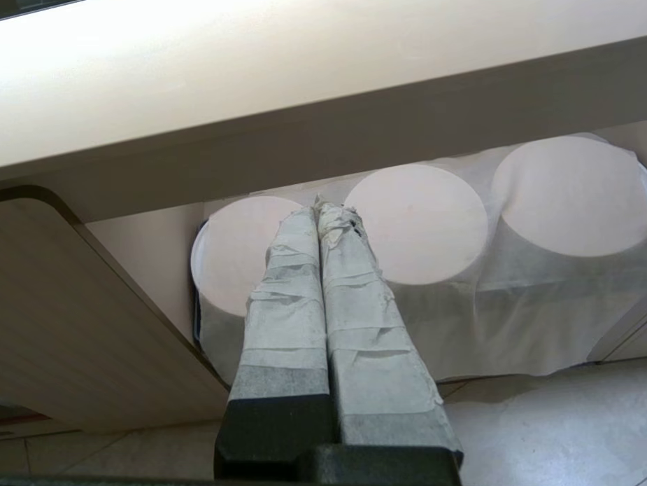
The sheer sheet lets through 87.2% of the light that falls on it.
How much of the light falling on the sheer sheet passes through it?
87.2% of it
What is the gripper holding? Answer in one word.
Nothing
Estimate depth: the thin white cover at (502, 297).
The scene depth at the thin white cover at (502, 297) is 74.8cm.
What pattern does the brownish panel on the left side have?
It has fine, straight lines running along it, like wood grain.
Say how far the thin white cover at (502, 297) is from the surface at (627, 412).
Going straight from the thin white cover at (502, 297) to the surface at (627, 412) covers 56.1cm.
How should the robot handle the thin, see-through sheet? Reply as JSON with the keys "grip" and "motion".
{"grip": "pinch a loose edge gently", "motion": "lift slowly to avoid tearing or snagging it"}
